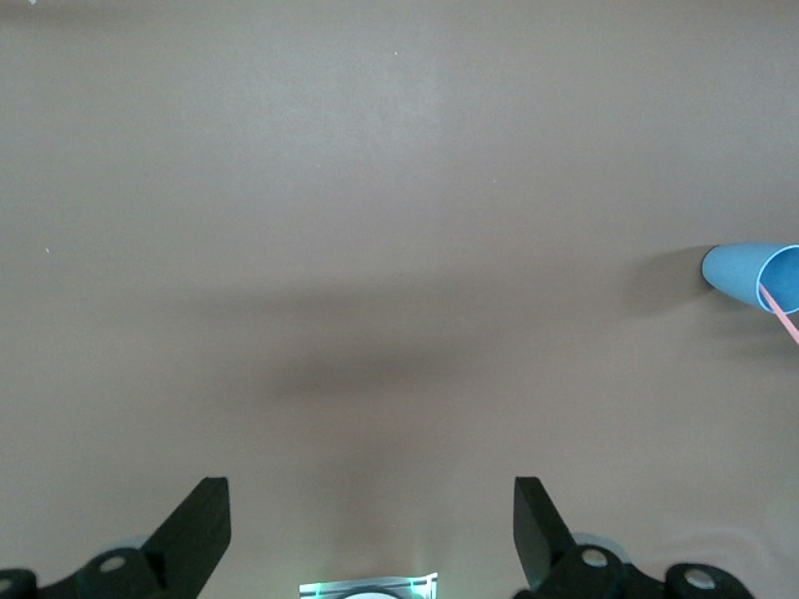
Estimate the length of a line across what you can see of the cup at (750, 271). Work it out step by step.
Actual size ≈ 7.2 cm
Edges: (750, 243), (750, 305)
Size in the image = 305 − 243 = 62 px
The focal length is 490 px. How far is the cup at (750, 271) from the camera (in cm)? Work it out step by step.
Depth = focal length × actual size ÷ size in the image = 490 × 7.2 ÷ 62 = 56.9 cm
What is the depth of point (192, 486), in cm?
61.8
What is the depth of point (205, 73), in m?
0.492
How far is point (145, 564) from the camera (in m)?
0.105
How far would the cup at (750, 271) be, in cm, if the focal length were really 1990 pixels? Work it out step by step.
Depth = focal length × actual size ÷ size in the image = 1990 × 7.2 ÷ 62 = 231.1 cm
